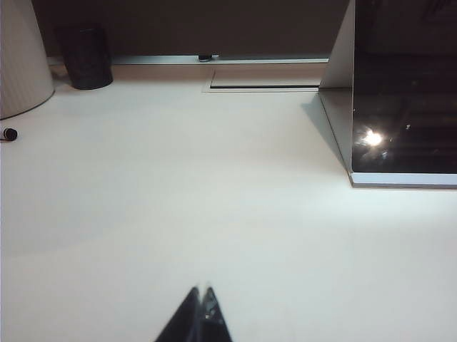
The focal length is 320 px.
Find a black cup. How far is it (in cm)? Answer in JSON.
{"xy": [83, 43], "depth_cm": 52.7}
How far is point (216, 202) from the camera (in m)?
0.318
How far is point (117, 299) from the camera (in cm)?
23.8
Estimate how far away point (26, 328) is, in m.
0.222
